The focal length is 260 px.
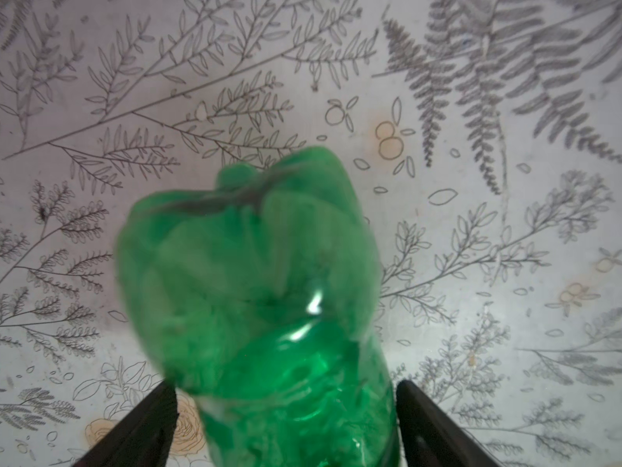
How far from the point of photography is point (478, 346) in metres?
0.119

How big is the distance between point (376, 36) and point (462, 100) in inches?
1.48

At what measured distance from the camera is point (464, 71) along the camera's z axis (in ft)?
0.329

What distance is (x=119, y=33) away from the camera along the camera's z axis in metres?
0.096

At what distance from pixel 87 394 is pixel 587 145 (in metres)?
0.244

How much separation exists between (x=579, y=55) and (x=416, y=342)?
0.112 m

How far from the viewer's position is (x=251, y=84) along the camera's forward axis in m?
0.100

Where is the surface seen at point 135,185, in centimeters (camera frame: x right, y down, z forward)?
(-7.5, -1.9, 10.6)

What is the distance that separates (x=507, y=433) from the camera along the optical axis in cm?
12.8

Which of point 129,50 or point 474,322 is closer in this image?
point 129,50

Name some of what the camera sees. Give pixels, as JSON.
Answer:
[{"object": "green bottle", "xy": [249, 283]}]

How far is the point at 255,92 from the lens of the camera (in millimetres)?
101

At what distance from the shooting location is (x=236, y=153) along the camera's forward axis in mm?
104

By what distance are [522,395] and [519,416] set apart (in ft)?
0.035

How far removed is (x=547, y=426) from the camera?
12.7 centimetres

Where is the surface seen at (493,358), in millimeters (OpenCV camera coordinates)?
(80, 52, 121)
